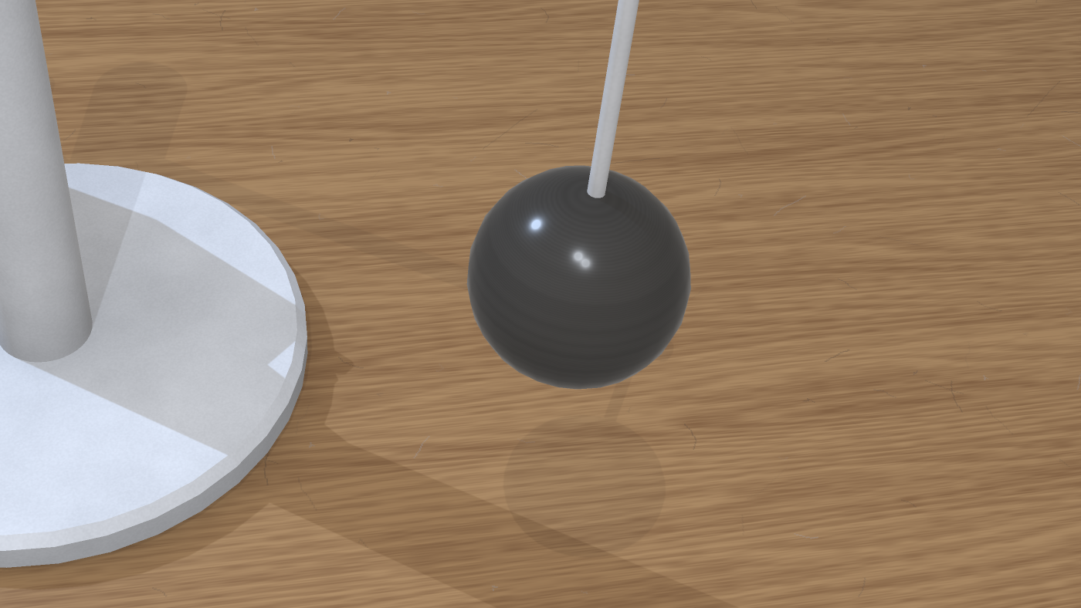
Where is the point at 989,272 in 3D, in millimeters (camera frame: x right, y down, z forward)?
(161, -11, 526)

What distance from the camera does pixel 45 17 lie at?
1.880ft

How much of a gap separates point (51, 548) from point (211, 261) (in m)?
0.113

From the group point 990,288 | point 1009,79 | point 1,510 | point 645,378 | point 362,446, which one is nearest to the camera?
point 1,510

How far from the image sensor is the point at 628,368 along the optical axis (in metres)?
0.273

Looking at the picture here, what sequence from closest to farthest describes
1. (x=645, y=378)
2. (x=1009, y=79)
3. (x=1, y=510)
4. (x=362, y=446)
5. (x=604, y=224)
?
(x=604, y=224) < (x=1, y=510) < (x=362, y=446) < (x=645, y=378) < (x=1009, y=79)

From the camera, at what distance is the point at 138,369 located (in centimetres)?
43.8

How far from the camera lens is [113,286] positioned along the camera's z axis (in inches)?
18.11

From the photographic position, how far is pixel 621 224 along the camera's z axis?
264 millimetres

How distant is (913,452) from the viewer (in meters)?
0.464

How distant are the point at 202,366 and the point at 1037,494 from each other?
0.260m

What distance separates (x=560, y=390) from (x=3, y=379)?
16.8 cm

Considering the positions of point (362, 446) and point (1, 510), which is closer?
point (1, 510)

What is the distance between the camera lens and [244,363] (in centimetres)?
44.4

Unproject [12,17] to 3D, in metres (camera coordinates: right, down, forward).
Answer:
(-0.127, -0.069, 0.354)

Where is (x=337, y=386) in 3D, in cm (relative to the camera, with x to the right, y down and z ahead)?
(-6.3, 2.6, 45.9)

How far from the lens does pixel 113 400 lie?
42.9 centimetres

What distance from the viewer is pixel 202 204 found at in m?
0.489

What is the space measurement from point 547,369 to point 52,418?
209 millimetres

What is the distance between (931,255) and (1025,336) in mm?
45

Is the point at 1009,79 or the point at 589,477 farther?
the point at 1009,79

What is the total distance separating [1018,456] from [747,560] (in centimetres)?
10.2

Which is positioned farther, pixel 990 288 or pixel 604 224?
pixel 990 288
